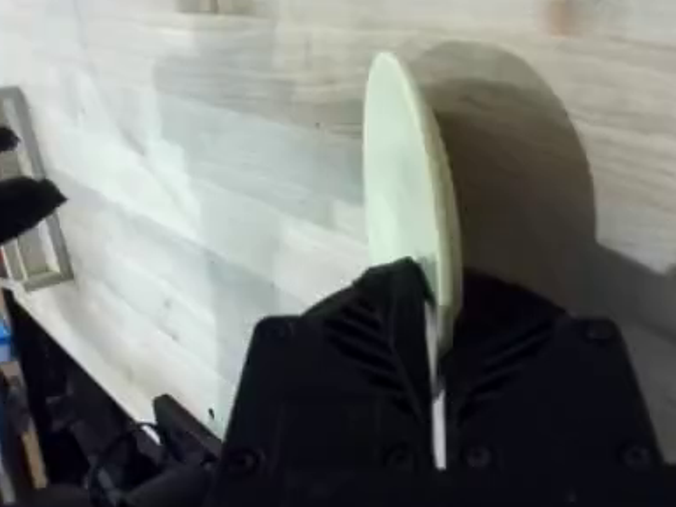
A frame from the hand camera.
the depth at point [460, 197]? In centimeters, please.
23.0 centimeters
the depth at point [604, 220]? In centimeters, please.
18.5 centimeters
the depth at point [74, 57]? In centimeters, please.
49.3 centimeters
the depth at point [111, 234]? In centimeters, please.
53.5 centimeters
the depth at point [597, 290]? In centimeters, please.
19.3 centimeters
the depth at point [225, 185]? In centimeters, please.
36.7 centimeters
